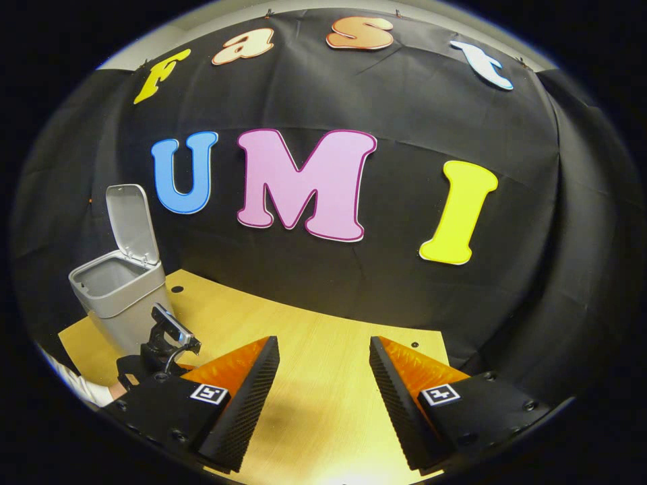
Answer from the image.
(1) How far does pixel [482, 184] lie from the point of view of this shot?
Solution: About 405 millimetres
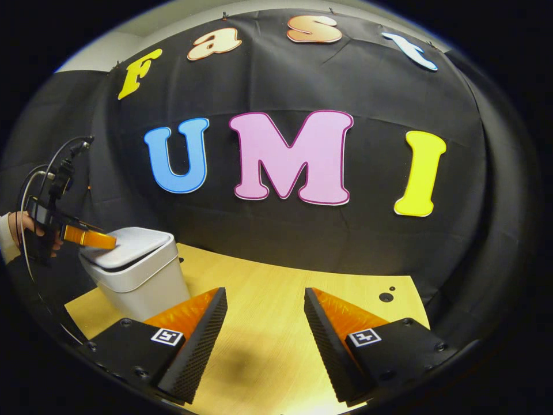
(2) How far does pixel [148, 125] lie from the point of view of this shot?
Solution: About 580 millimetres
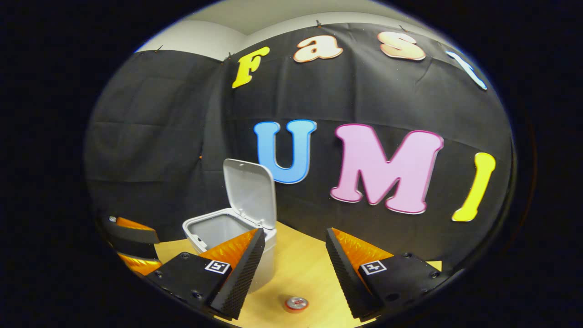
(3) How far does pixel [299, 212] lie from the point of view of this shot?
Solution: About 689 millimetres
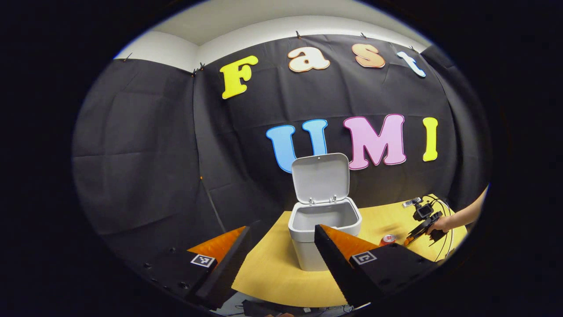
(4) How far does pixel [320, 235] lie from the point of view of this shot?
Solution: About 117 millimetres
